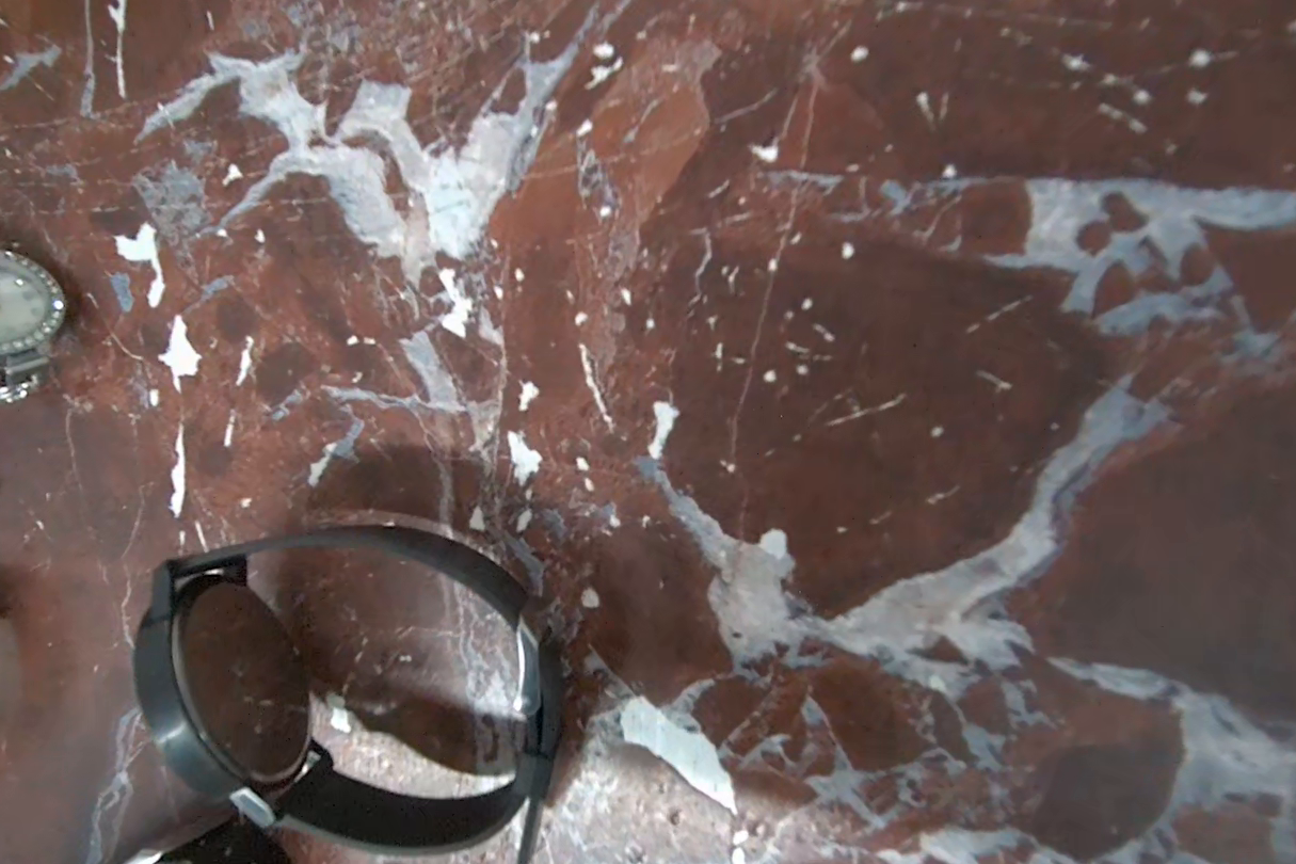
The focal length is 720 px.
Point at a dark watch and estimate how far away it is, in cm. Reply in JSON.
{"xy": [277, 774], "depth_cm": 13.3}
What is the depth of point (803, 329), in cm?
13.0
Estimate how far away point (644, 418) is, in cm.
13.8
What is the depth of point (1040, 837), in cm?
12.7
